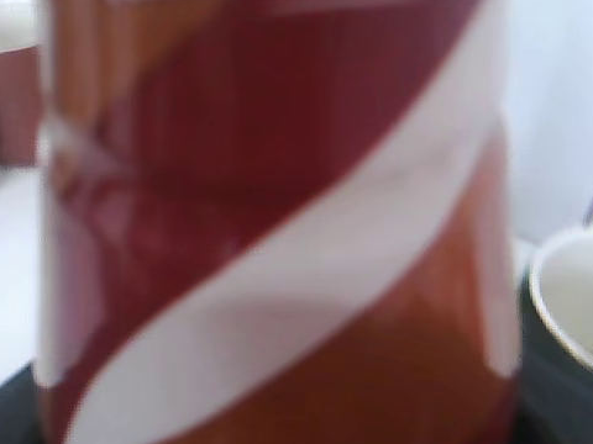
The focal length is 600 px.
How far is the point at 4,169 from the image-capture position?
42.6 centimetres

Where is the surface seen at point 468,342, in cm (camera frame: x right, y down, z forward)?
(2.7, 1.9, 9.7)

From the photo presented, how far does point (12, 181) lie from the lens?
41.6 centimetres

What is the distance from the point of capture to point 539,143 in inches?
17.26

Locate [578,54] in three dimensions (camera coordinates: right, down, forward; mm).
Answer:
(184, -109, 399)

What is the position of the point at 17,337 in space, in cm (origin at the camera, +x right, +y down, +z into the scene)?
(-14.2, 5.9, 31.1)

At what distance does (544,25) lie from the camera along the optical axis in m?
0.402

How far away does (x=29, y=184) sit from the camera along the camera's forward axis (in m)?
0.414

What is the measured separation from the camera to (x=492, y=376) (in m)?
0.087

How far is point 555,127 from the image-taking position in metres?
0.428

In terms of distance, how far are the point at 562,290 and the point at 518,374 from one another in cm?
25.5

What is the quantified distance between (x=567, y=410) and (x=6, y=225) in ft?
1.220

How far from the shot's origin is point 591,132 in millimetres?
416

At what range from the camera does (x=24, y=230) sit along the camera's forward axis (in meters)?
0.377
